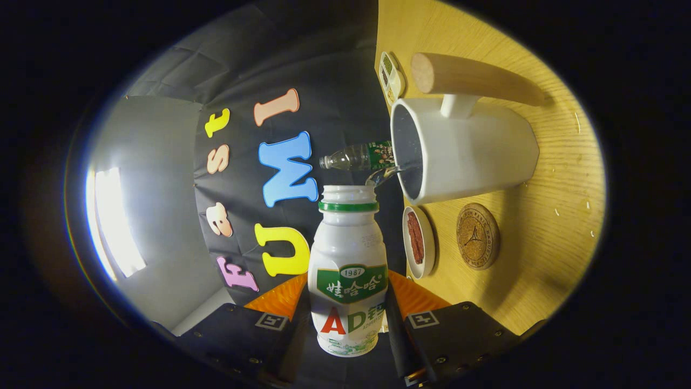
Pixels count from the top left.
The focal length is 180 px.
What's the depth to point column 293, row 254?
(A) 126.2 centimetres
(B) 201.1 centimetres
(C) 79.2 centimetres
C
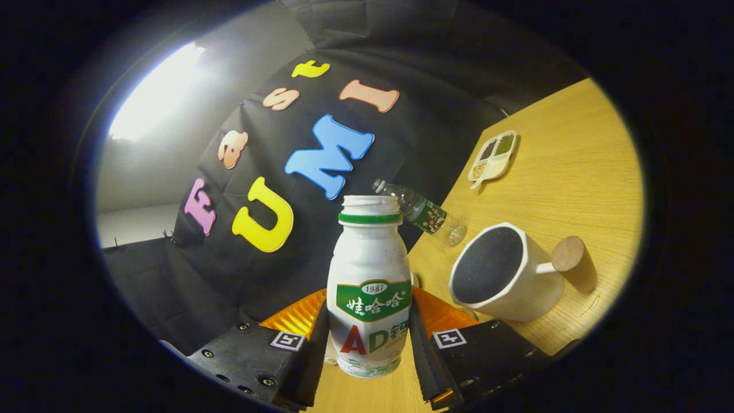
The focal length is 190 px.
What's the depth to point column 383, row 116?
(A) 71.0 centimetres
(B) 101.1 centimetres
A
